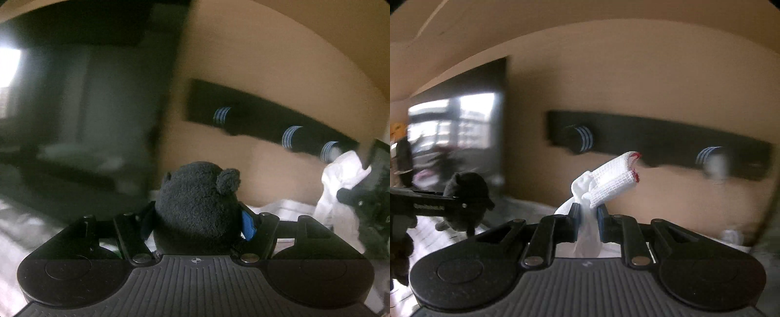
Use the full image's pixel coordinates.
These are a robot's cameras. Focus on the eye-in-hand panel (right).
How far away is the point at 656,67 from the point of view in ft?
0.972

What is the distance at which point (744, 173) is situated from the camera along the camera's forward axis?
0.860ft

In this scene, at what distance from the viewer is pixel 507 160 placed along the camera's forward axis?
488 mm

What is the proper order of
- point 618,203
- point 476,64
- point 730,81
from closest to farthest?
point 730,81
point 618,203
point 476,64

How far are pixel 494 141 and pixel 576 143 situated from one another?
172mm

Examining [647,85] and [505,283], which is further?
[647,85]

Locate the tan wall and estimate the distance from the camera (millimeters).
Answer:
[633, 73], 316 millimeters

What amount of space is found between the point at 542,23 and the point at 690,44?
338mm

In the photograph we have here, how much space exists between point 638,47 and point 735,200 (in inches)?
14.53

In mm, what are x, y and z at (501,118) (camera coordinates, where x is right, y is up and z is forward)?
(-174, 93, 329)

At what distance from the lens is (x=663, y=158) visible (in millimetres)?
325

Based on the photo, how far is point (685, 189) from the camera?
327 millimetres

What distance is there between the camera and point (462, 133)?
1.216ft

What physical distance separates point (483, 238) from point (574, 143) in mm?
309

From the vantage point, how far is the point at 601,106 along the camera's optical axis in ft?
1.166

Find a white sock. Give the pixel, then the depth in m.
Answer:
(605, 185), 0.119 m

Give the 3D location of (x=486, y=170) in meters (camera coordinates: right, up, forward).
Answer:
(-0.221, -0.011, 0.349)

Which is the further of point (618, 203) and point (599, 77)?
point (618, 203)

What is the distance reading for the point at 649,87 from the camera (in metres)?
0.311
